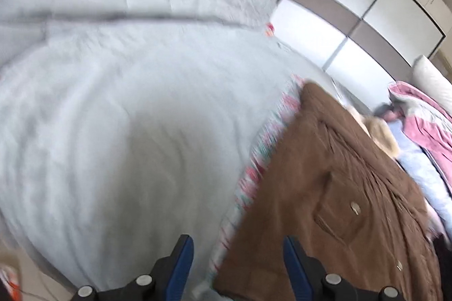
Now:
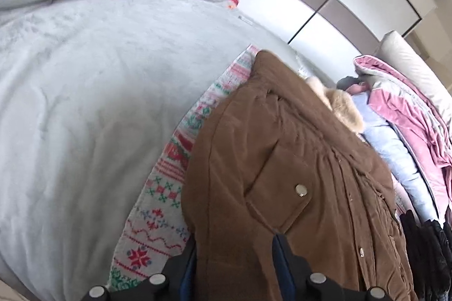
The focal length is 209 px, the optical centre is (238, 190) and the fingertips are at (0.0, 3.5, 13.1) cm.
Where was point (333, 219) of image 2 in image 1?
[380, 234]
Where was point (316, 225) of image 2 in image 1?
[367, 238]
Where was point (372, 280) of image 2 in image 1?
[408, 291]
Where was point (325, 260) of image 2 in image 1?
[373, 268]
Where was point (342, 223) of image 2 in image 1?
[385, 238]
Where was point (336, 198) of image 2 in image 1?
[380, 216]
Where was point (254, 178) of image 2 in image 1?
[319, 198]
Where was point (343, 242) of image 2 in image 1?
[387, 254]
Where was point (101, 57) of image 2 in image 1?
[170, 80]
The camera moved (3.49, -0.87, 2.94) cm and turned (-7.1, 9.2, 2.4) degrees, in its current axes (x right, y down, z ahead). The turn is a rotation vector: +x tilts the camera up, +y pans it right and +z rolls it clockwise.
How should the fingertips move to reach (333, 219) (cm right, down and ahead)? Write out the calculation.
In image 1: (380, 234)
Lens distortion: too large to triangulate
Depth by eye ≈ 23.9 cm
Right of the camera ≈ 11.8 cm
Down from the camera ≈ 3.6 cm
Offset = (right, down, depth) − fingertips = (11.8, 3.6, 23.9) − (0.0, 3.5, 13.1) = (11.8, 0.1, 10.8) cm
Is that point where the fingertips would close? no
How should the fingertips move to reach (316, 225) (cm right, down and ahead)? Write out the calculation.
In image 1: (367, 238)
Lens distortion: too large to triangulate
Depth by eye ≈ 21.9 cm
Right of the camera ≈ 8.7 cm
Down from the camera ≈ 3.9 cm
Offset = (right, down, depth) − fingertips = (8.7, 3.9, 21.9) − (0.0, 3.5, 13.1) = (8.7, 0.4, 8.8) cm
Is that point where the fingertips would close? no
